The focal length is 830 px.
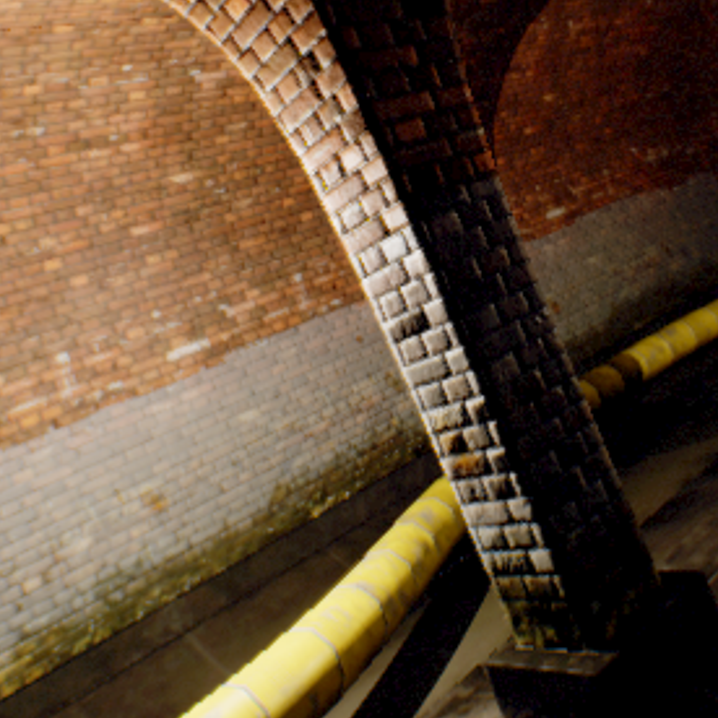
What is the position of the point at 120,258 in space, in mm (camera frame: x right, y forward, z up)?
(-1966, 7414, 911)

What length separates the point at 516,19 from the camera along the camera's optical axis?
879cm

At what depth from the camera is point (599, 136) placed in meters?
10.8

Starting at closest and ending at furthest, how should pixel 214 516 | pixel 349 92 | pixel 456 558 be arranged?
1. pixel 349 92
2. pixel 456 558
3. pixel 214 516

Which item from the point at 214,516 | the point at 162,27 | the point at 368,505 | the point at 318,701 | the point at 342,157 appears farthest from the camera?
the point at 368,505

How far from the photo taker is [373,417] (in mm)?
8518

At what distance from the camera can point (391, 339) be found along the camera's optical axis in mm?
3279

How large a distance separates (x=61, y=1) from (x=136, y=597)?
4.48 m

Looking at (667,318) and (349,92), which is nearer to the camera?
(349,92)

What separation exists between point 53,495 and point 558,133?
6992 mm

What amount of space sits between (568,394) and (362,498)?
5245mm

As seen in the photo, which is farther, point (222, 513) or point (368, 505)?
point (368, 505)

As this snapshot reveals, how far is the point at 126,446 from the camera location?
7.38 metres

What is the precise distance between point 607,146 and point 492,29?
10.0 feet

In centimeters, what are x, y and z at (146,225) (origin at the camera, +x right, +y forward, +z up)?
(-179, 747, 121)

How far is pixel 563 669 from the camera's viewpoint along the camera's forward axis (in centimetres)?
297

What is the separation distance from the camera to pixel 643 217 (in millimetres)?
11137

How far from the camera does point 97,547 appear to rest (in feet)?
23.6

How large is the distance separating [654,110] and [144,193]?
7.79 metres

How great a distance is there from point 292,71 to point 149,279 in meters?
4.75

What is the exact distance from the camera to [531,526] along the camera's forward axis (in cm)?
300

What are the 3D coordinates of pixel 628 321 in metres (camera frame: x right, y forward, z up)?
(3.52, 10.58, 0.50)

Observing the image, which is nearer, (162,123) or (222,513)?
(162,123)
